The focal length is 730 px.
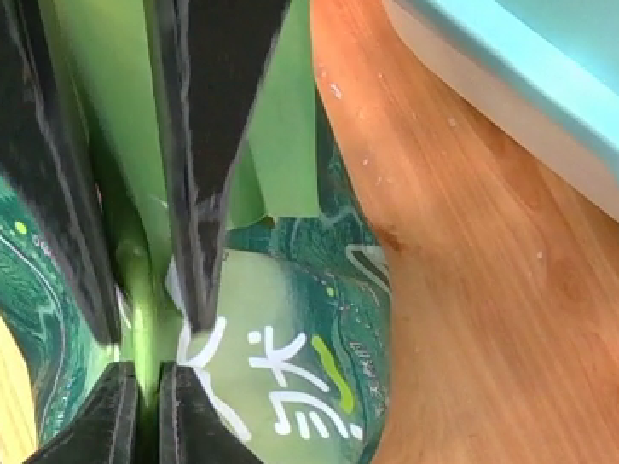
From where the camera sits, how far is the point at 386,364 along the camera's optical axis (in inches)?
8.64

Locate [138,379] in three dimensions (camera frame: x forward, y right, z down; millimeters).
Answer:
(127, -30, 26)

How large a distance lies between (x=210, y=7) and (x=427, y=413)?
0.25 metres

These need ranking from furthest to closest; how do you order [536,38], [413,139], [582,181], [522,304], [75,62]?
[413,139] > [522,304] > [582,181] > [536,38] > [75,62]

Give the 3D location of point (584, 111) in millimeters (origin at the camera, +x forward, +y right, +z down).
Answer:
(241, 78, -34)

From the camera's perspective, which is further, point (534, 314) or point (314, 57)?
point (314, 57)

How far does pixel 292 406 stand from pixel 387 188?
18.6 cm

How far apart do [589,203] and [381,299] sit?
5.39 inches

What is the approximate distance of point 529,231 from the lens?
1.092ft

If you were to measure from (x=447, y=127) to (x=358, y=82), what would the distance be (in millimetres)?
45

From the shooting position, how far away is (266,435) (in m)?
0.16

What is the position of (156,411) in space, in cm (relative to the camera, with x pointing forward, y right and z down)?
(11.8, -2.5, 3.0)

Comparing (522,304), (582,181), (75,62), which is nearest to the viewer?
(75,62)

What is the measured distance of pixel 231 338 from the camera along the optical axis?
0.574 ft

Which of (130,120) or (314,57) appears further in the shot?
(314,57)

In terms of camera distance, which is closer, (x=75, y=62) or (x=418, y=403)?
(x=75, y=62)

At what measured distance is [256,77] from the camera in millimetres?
99

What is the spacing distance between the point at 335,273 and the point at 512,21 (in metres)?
0.10

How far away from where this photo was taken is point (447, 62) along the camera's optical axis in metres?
0.32

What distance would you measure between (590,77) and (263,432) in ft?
0.49

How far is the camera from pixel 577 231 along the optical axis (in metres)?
0.33

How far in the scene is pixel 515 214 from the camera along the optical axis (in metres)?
0.34

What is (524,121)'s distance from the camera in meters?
0.29
